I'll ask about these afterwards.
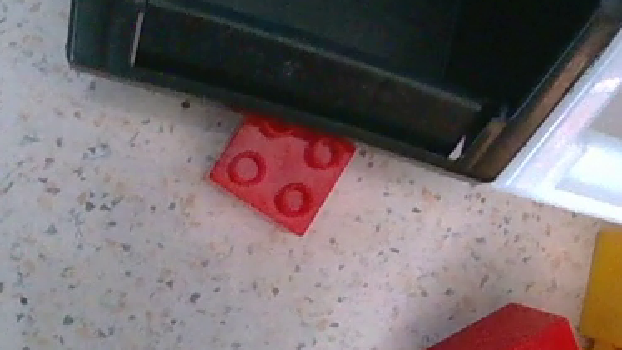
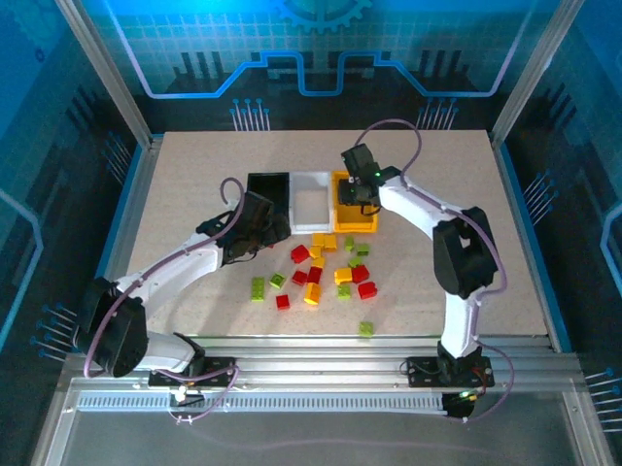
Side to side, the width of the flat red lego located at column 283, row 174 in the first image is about 32 millimeters.
